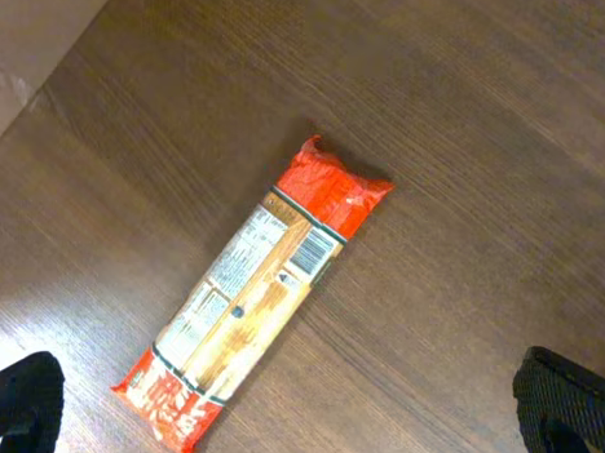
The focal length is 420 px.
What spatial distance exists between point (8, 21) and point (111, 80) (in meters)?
0.095

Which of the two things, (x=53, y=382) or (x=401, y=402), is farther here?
(x=401, y=402)

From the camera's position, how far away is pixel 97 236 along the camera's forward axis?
42.1 centimetres

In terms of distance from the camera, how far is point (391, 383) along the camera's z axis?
372 mm

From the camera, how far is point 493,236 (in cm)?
37.1

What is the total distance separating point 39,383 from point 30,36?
44.1 centimetres

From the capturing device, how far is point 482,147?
14.91 inches

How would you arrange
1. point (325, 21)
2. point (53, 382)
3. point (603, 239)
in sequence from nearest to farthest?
point (53, 382), point (603, 239), point (325, 21)

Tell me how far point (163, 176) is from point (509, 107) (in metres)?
0.334

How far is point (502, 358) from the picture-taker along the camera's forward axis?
0.362 m

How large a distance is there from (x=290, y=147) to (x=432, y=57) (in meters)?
0.158

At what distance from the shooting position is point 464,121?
38.3 cm

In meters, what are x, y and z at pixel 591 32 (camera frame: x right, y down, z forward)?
(0.262, -0.176, 0.375)

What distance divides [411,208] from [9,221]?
407mm

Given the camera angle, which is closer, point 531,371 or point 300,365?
point 531,371

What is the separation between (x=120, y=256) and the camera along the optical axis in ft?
1.364

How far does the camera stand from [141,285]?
41.0 centimetres

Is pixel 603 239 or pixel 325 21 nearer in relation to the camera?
pixel 603 239

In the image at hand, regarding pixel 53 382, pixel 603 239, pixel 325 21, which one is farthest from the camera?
pixel 325 21

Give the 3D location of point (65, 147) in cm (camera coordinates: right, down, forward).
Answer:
(-24.5, -8.2, 43.4)

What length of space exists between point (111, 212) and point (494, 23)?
16.17 inches

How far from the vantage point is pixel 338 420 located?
0.376 metres

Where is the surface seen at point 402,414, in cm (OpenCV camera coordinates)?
(8.9, 16.7, 36.9)
